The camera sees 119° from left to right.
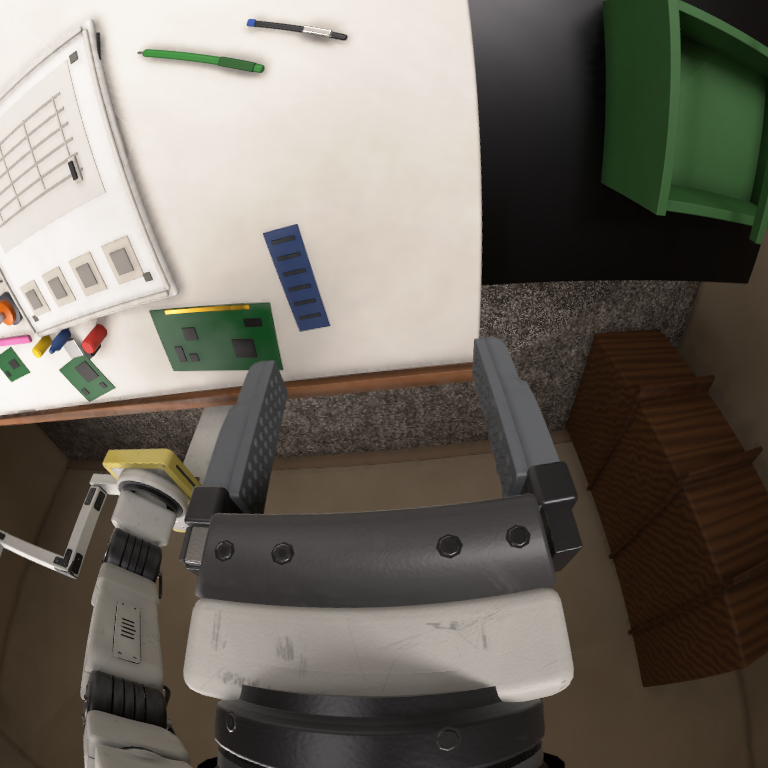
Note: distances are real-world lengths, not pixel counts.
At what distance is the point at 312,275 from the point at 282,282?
0.054 m

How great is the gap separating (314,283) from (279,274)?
61 millimetres

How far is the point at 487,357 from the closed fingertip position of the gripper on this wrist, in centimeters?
3.9

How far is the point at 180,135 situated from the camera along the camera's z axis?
0.404 m

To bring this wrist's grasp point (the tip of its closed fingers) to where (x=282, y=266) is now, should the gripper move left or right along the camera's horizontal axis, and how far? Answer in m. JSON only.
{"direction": "left", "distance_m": 0.164}

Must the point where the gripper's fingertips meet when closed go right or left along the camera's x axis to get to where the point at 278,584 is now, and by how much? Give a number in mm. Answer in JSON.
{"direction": "left", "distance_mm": 16}

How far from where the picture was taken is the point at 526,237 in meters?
0.628

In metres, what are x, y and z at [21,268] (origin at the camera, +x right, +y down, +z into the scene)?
(-0.776, -0.247, 0.488)

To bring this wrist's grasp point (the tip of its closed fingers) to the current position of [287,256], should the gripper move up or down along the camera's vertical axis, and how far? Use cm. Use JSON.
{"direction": "up", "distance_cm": 19.9}

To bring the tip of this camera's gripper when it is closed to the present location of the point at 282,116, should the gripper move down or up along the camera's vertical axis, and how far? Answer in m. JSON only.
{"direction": "up", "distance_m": 0.365}

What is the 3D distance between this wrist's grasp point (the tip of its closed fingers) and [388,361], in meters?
0.592

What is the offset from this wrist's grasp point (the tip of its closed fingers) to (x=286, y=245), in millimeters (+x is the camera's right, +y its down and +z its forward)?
(-152, -214, 415)

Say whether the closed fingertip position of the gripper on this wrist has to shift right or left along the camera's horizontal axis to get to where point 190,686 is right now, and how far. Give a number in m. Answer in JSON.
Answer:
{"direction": "left", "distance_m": 0.032}

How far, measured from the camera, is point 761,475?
97.7cm

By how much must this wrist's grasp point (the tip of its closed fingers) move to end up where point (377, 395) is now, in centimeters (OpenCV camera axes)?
(-2.9, 6.4, 170.7)

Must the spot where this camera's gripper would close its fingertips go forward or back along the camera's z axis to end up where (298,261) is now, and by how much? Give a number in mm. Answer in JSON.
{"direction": "forward", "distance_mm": 436}

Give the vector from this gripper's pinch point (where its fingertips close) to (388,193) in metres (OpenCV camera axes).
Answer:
(0.010, -0.275, 0.365)

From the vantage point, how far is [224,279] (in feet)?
1.914

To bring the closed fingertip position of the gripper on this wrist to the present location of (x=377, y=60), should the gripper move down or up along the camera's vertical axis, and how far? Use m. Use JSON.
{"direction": "up", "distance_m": 0.421}

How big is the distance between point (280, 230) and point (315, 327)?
193 millimetres
